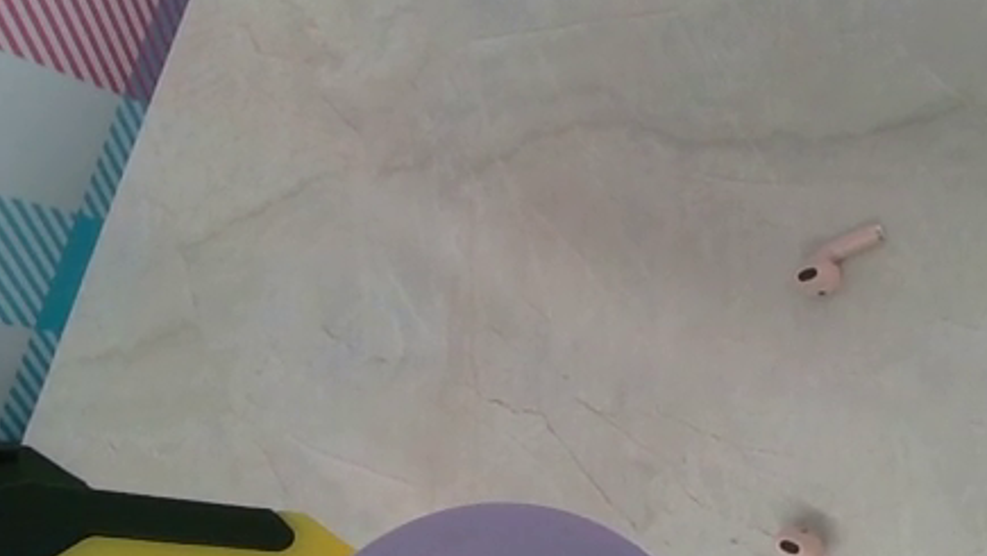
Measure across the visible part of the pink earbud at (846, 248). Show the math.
Real size ≈ 2.9 cm
Endpoints: (806, 291), (869, 225)
Size in the image = √((869 - 806)² + (291 - 225)²) = 91 px
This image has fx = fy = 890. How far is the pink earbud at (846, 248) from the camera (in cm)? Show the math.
Distance = focal length · real size / size in the image = 890 · 2.9 / 91 = 28.4 cm
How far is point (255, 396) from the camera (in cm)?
45.0
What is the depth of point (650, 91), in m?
0.346
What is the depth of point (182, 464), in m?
0.476
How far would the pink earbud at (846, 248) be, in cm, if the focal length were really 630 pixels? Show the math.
Distance = focal length · real size / size in the image = 630 · 2.9 / 91 = 20.1 cm
